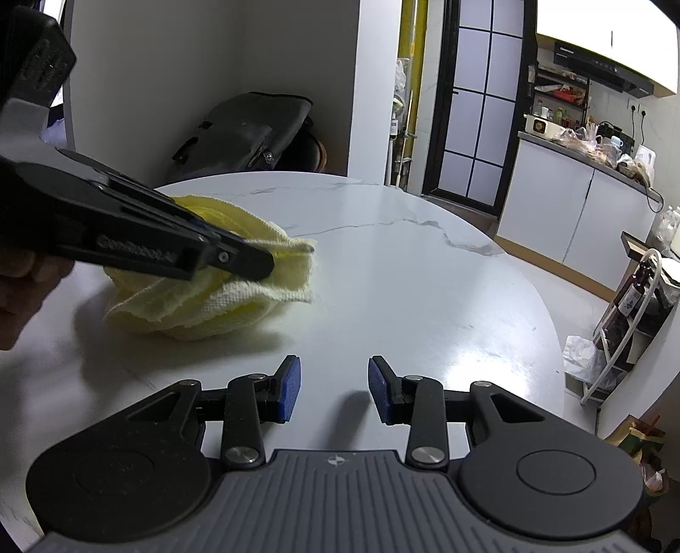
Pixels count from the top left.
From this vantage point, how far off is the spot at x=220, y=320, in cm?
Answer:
Around 17.8 cm.
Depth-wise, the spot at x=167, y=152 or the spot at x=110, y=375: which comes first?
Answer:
The spot at x=110, y=375, by the look of it.
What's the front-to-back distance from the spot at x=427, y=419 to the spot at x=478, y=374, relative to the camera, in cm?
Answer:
It's 11.1 cm farther away.
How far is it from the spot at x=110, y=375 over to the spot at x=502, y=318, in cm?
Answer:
The distance is about 28.7 cm.
